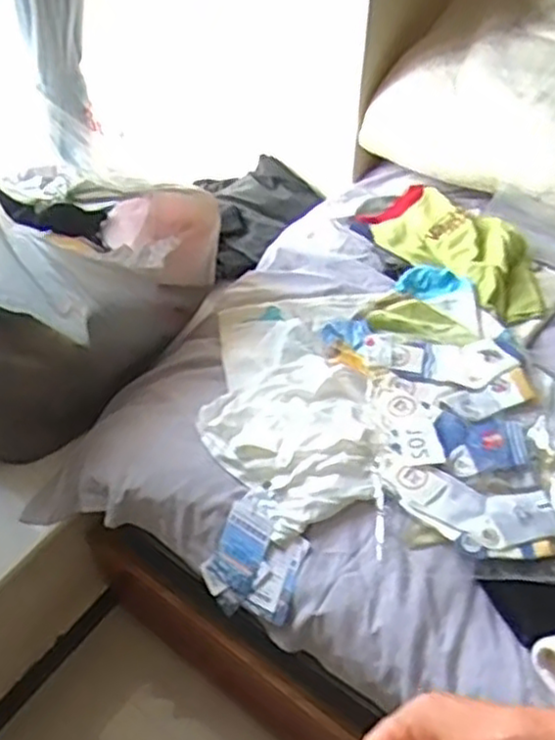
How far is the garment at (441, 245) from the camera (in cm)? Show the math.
Edges: (371, 214), (541, 317)
True span ~ 33.8 cm
Span in pixels = sqrt((541 - 371)**2 + (317 - 214)**2) = 199 px
Focal length ~ 720 px
Distance = focal length * true span / span in pixels = 720 * 33.8 / 199 = 122.3 cm
